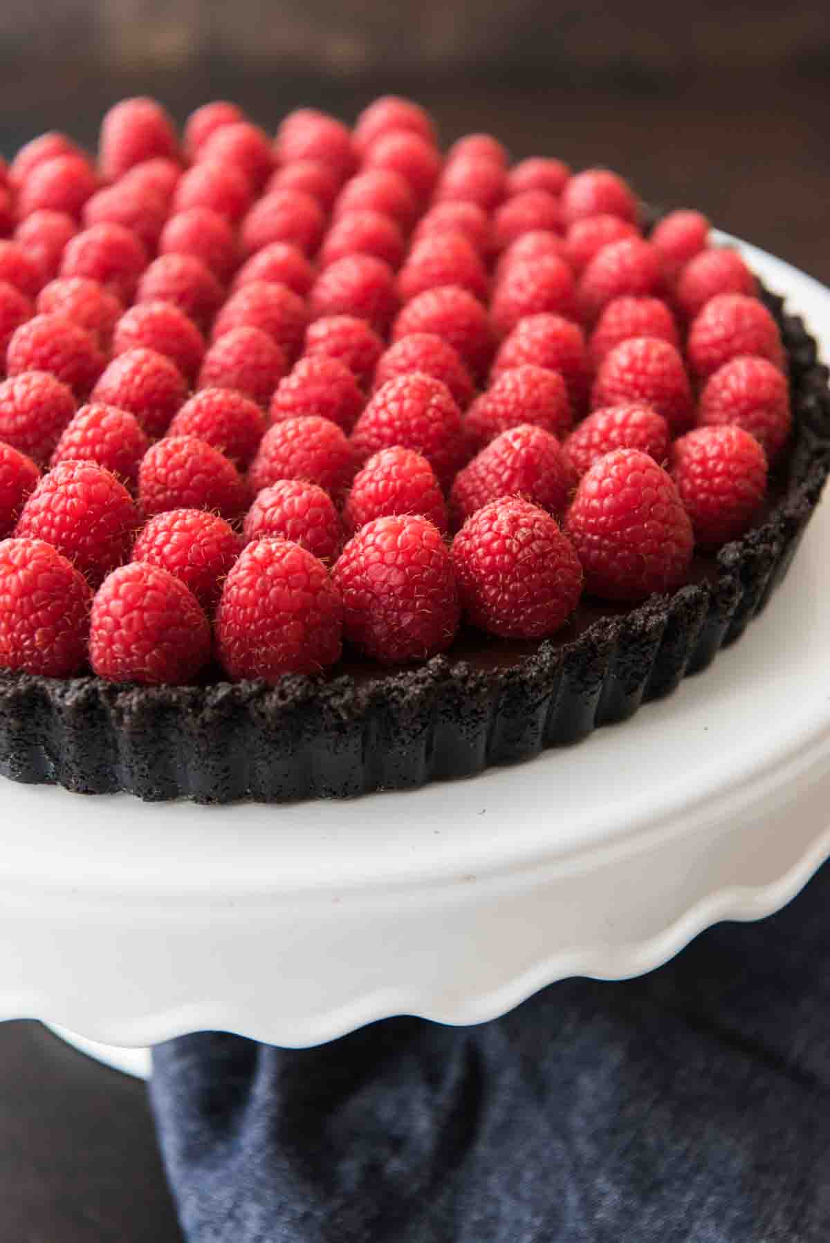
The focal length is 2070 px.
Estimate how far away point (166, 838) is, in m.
0.294
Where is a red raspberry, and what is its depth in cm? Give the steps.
Pixel: (630, 529)
Opposite edges: (615, 449), (642, 599)
Apparent span = √((642 − 615)² + (599 − 449)²) = 152 px
Physical span ≈ 2.3 cm
Distance = focal length × physical span ÷ apparent span = 2070 × 2.3 ÷ 152 = 31.3 cm
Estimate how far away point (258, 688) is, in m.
0.291
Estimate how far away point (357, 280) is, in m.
0.369
